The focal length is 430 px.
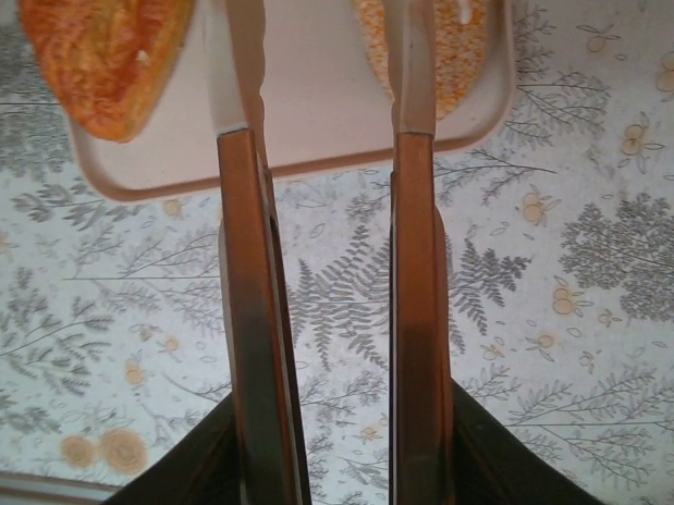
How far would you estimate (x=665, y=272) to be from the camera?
24.0 centimetres

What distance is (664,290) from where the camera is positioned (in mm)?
241

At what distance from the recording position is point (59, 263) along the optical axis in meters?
0.30

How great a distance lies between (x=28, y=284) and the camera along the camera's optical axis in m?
0.31

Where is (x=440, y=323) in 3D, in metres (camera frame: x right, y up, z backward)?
(0.018, -0.012, -0.074)

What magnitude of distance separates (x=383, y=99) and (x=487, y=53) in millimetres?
60

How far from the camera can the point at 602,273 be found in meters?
0.24

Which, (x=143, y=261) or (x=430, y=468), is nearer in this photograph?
(x=430, y=468)

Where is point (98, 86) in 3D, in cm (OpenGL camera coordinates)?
(-13.6, 9.5, -24.1)

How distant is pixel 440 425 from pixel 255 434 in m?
0.03

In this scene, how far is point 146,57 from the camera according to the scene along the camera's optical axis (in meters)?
0.24

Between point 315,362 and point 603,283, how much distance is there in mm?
184

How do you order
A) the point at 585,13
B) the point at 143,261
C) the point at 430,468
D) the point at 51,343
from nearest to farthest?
the point at 430,468
the point at 585,13
the point at 143,261
the point at 51,343

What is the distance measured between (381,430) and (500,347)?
97 millimetres

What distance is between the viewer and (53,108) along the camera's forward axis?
0.28m

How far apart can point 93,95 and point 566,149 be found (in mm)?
271

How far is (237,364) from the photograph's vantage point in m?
0.07

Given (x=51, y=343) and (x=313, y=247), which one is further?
(x=51, y=343)

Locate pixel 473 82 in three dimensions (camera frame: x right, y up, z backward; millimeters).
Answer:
(76, 94, -235)

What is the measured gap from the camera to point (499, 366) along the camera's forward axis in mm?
265

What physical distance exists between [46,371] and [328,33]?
31.7 centimetres

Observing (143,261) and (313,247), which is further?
(143,261)

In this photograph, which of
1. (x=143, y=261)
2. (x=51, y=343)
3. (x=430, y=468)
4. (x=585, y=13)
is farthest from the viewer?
(x=51, y=343)
